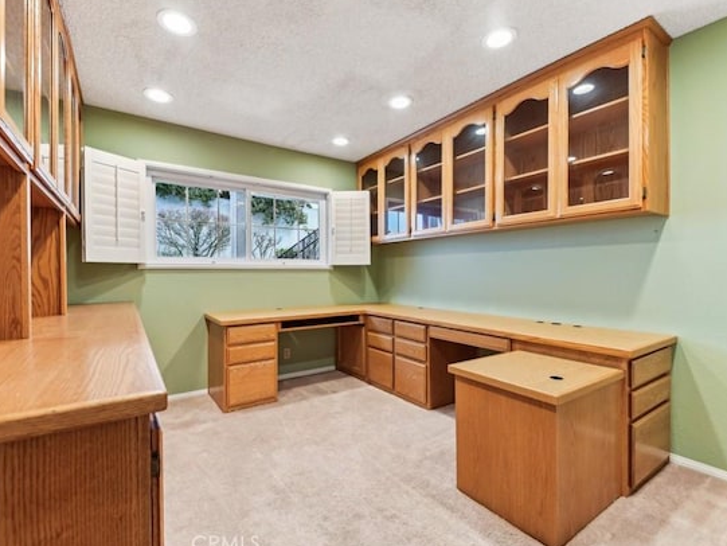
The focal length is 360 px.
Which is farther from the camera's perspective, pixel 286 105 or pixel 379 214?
pixel 379 214

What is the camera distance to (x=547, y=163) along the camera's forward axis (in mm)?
2490

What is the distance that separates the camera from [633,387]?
192 cm

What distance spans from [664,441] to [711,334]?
0.69m

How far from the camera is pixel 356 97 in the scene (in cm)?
283

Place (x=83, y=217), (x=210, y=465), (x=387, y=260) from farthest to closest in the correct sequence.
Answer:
(x=387, y=260)
(x=83, y=217)
(x=210, y=465)

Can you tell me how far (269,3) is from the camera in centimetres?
181

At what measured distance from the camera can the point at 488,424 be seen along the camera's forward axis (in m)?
1.80

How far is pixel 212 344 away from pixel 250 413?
0.76 m

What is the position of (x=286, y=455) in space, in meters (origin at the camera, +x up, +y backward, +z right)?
(-1.15, -2.30, -0.48)

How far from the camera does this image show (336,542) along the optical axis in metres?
1.59

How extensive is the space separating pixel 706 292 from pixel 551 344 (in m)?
0.91

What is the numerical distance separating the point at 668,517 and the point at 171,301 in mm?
3643

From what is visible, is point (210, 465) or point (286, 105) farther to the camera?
point (286, 105)

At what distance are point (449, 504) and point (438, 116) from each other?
2905 mm

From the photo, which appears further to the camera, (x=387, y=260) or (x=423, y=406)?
(x=387, y=260)

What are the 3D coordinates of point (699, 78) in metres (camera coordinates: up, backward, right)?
(1.13, -2.12, 1.96)

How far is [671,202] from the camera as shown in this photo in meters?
2.23

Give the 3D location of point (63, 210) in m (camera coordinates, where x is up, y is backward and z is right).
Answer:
(0.36, -2.08, -1.74)

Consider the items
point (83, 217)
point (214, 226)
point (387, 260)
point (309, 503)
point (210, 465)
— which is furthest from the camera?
point (387, 260)

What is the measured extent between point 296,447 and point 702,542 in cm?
206

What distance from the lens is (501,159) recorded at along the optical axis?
9.05 feet

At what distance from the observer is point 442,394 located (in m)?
3.15
